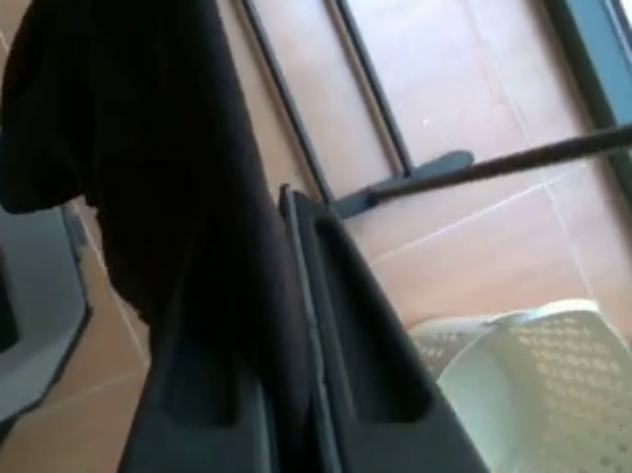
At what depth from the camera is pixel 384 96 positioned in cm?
130.9

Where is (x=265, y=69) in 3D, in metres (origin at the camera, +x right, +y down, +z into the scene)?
(-0.094, -0.310, 1.255)

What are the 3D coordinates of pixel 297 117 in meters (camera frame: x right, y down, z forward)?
(-0.036, -0.221, 1.261)

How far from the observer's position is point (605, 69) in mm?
1390

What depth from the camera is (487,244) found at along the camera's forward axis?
1367mm

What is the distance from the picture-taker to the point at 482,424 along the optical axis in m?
1.321

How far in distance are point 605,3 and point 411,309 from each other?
69.9 centimetres

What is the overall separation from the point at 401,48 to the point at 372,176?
25.1 centimetres

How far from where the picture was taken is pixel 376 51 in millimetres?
1314

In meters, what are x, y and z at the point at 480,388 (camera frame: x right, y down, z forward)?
(0.305, 0.286, 1.317)

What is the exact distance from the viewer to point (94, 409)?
3.832ft

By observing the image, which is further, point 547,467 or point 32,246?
point 547,467

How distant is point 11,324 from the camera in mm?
895

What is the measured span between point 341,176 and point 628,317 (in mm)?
657

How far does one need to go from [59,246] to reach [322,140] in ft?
1.838

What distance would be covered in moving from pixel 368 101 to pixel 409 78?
95 millimetres

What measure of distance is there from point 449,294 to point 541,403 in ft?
0.824

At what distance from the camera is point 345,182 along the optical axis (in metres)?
1.298

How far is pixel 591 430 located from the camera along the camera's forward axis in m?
1.195

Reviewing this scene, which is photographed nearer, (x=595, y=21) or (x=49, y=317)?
(x=49, y=317)
